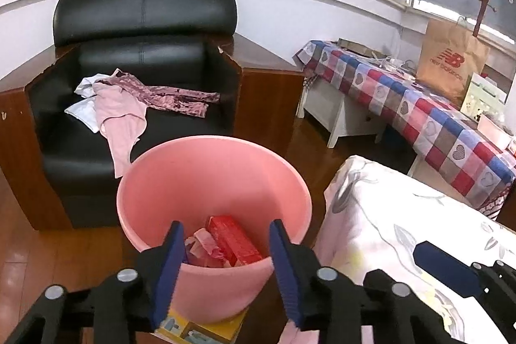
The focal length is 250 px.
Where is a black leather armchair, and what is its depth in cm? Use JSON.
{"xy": [166, 31], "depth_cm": 92.4}
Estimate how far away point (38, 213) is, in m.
0.67
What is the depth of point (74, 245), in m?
0.72
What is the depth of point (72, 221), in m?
0.73
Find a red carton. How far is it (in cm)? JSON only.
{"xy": [233, 241], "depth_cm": 38.1}
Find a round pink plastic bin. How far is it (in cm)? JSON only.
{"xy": [187, 180], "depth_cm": 38.7}
